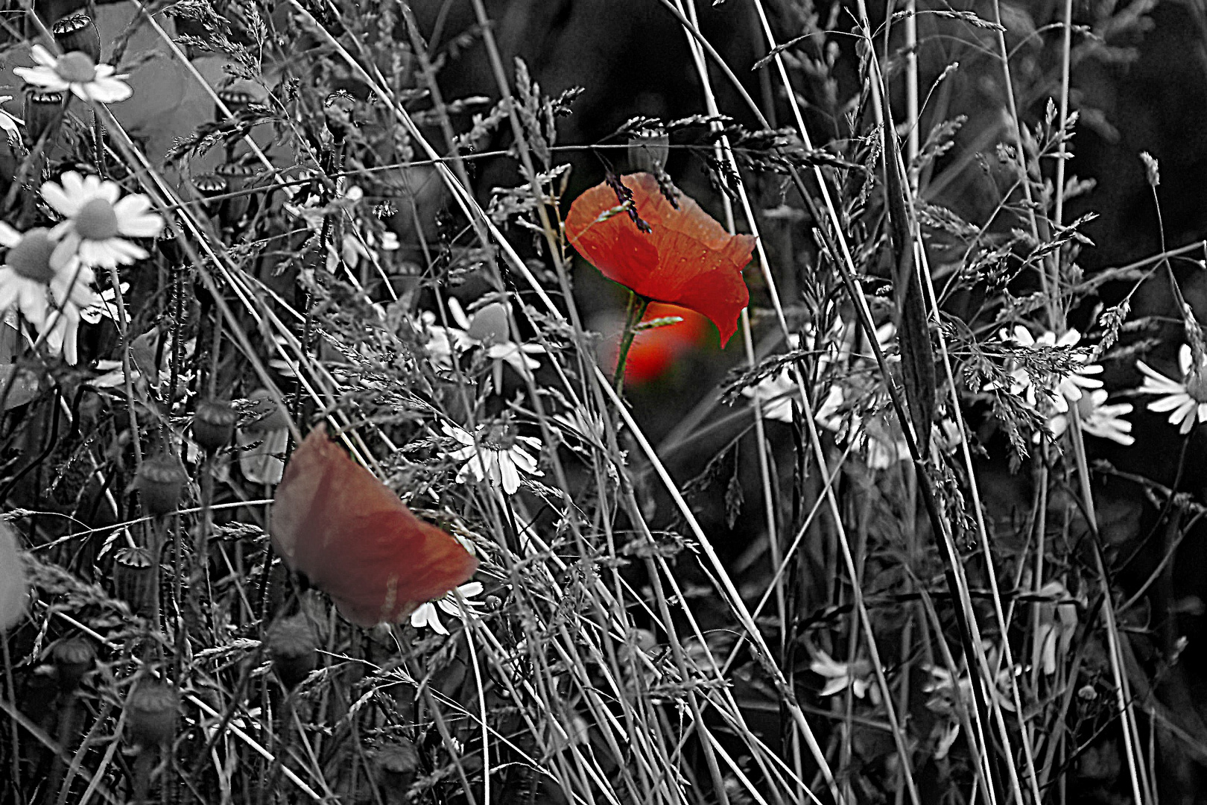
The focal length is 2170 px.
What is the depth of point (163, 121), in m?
0.807
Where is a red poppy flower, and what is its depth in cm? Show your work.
Location: (360, 538)
Edge pixels: (285, 475), (439, 596)
Size in pixels = √((439 - 285)² + (596 - 475)²) = 196 px
Actual size ≈ 5.1 cm
Depth = focal length · actual size / size in pixels = 2170 · 5.1 / 196 = 56.5 cm
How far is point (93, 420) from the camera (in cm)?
84.3
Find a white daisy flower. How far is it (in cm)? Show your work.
Location: (99, 221)
Edge pixels: (42, 194), (153, 237)
Size in pixels = √((153 - 42)² + (237 - 194)²) = 119 px
Actual size ≈ 3.2 cm
Depth = focal length · actual size / size in pixels = 2170 · 3.2 / 119 = 58.4 cm
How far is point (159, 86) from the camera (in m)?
0.786
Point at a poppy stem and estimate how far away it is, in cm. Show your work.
Location: (628, 335)
Edge pixels: (617, 395), (638, 296)
Size in pixels = √((638 - 617)² + (395 - 296)²) = 101 px
Actual size ≈ 3.3 cm
Depth = focal length · actual size / size in pixels = 2170 · 3.3 / 101 = 70.9 cm
